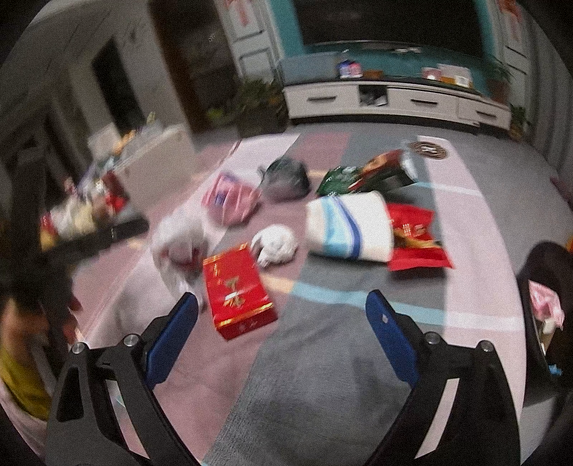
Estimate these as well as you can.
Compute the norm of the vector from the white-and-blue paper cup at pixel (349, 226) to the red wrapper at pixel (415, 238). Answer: Approx. 67 mm.
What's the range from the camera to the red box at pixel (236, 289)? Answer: Approx. 201 mm.
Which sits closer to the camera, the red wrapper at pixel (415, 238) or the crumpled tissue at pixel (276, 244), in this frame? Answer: The red wrapper.
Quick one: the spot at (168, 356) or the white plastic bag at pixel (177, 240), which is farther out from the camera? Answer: The white plastic bag at pixel (177, 240).
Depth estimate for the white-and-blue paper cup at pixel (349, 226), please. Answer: Approx. 211 mm.
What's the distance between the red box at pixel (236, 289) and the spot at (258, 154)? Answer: Approx. 346 mm.
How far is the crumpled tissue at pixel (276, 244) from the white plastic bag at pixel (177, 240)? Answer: Approx. 108 mm.
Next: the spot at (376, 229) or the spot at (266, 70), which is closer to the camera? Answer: The spot at (376, 229).
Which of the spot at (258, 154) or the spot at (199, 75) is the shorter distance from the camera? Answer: The spot at (258, 154).
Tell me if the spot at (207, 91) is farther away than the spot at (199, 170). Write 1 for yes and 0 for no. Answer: 1
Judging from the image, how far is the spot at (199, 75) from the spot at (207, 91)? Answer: Approx. 287 mm.
